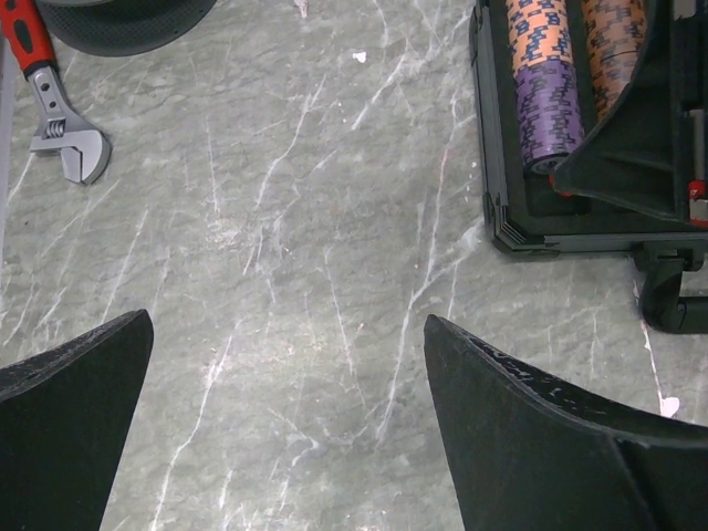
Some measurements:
Check whether the red-handled steel wrench sits less than 30 inches away from the jaw tips.
Answer: Yes.
